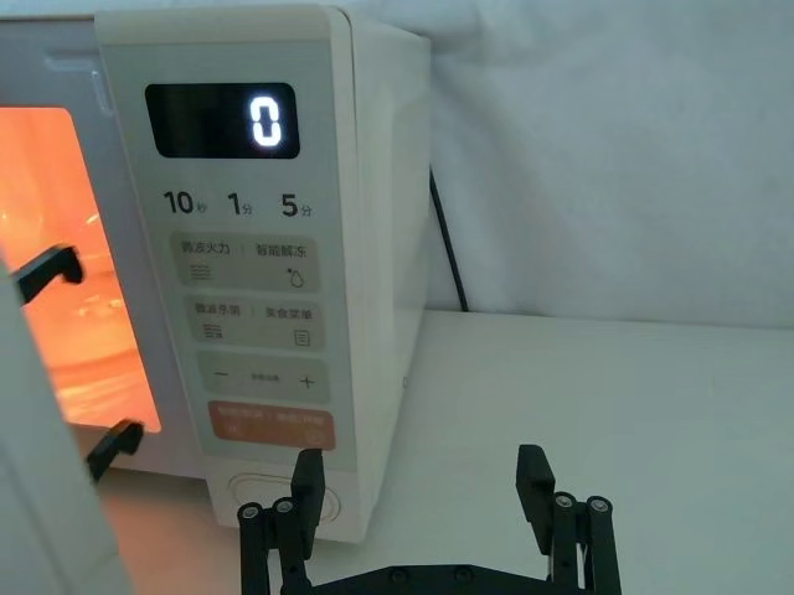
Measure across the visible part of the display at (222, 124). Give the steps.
Real size ~ 2.3 cm
Edges: (222, 83), (222, 158)
Apparent size = 158 - 83 = 75 px
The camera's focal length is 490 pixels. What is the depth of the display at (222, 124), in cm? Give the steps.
Distance from the camera = focal length * real size / apparent size = 490 * 2.3 / 75 = 15.0 cm
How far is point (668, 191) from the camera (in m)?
0.406
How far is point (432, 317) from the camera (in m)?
0.482
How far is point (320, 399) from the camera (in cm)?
20.4
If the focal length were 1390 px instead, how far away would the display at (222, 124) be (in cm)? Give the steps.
Distance from the camera = focal length * real size / apparent size = 1390 * 2.3 / 75 = 42.6 cm
